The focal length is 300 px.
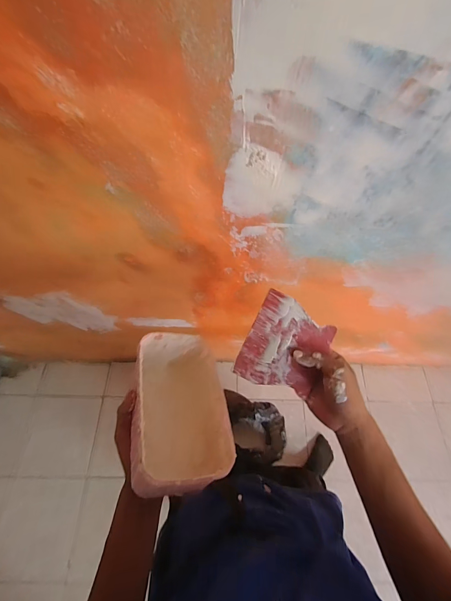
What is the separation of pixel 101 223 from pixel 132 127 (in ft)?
0.717

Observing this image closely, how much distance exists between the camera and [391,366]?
1.402m

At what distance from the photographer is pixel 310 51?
0.856 feet

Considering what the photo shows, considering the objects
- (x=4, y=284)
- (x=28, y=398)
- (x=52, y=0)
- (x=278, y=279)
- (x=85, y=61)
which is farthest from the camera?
(x=28, y=398)

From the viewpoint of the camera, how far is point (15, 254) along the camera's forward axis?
677 mm

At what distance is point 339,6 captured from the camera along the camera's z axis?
231 mm

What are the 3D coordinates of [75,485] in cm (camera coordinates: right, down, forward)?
(-60.7, 74.4, 130.4)

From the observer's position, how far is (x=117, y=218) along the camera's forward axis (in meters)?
0.503

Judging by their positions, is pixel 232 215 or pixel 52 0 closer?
pixel 52 0

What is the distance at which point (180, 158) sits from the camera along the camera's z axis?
37.8cm

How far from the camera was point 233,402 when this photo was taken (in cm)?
90.4

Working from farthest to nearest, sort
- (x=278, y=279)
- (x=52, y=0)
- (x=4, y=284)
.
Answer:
1. (x=4, y=284)
2. (x=278, y=279)
3. (x=52, y=0)

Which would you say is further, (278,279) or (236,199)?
(278,279)

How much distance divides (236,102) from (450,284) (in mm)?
638

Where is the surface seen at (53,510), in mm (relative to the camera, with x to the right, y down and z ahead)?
(-674, 816, 1273)

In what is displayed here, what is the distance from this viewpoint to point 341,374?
0.363m

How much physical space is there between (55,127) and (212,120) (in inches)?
7.52

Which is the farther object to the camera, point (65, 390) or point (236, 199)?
point (65, 390)

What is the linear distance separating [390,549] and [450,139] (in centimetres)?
48.7

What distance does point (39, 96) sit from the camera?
1.022 ft

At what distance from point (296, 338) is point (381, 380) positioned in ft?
4.041

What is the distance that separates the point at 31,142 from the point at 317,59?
35.1 centimetres

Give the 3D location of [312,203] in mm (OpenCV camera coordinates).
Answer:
(137, -154, 451)
